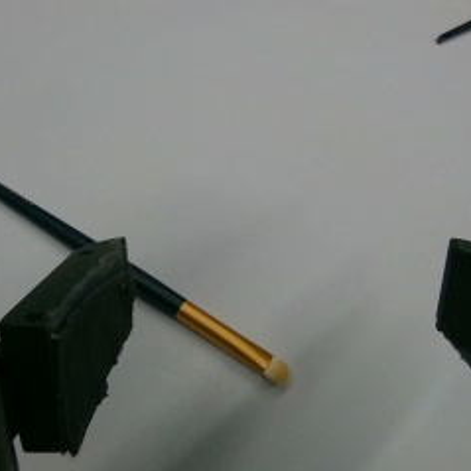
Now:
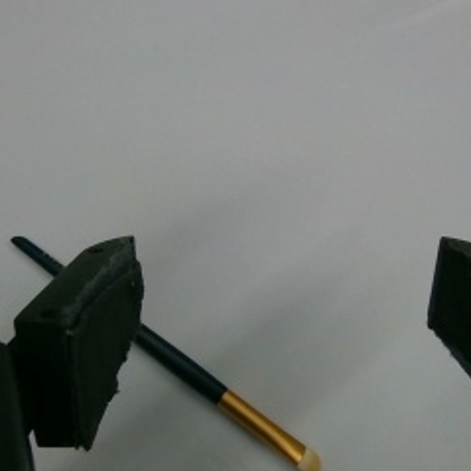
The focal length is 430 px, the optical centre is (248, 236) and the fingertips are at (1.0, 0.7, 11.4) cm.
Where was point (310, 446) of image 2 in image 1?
[279, 356]
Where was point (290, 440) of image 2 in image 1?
[256, 348]
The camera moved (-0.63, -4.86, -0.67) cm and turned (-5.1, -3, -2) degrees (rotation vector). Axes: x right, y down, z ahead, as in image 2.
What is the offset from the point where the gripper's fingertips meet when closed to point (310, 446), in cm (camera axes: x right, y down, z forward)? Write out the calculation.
Same point in image 1: (279, 356)
Lens distortion: small
With the camera's turn undone = (279, 356) rotated by (5.1, 3, 2) degrees = (297, 317)
Disparity in y = 317 - 446 = -129 px
Pixels from centre = 317 - 236 = 81 px
Depth = (focal length · move down - pixels from centre · move ahead) / disparity = (430 · (-4.86) - 81 · (-0.67)) / (-129) = (-2089.8 - (-54.27)) / (-129) = -2035.53 / (-129) = 15.8 cm
Right of the camera = (x - centre x) · depth / focal length = (310 - 248) · 15.8 / 430 = 2.3 cm
Down from the camera = (y - centre y) · depth / focal length = (446 - 236) · 15.8 / 430 = 7.7 cm
Offset = (right, down, depth) - fingertips = (2.3, 7.7, 15.8) - (1.0, 0.7, 11.4) = (1.3, 7.0, 4.4) cm
Would the fingertips close on that exact spot? no
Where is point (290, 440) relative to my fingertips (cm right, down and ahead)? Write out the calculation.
Same point in image 1: (256, 348)
Lens distortion: small
With the camera's turn undone = (256, 348) rotated by (5.1, 3, 2) degrees = (275, 309)
Disparity in y = 309 - 440 = -131 px
Pixels from centre = 309 - 236 = 73 px
Depth = (focal length · move down - pixels from centre · move ahead) / disparity = (430 · (-4.86) - 73 · (-0.67)) / (-131) = (-2089.8 - (-48.91)) / (-131) = -2040.89 / (-131) = 15.6 cm
Right of the camera = (x - centre x) · depth / focal length = (290 - 248) · 15.6 / 430 = 1.5 cm
Down from the camera = (y - centre y) · depth / focal length = (440 - 236) · 15.6 / 430 = 7.4 cm
Offset = (right, down, depth) - fingertips = (1.5, 7.4, 15.6) - (1.0, 0.7, 11.4) = (0.5, 6.7, 4.2) cm
Would the fingertips close on that exact spot? no
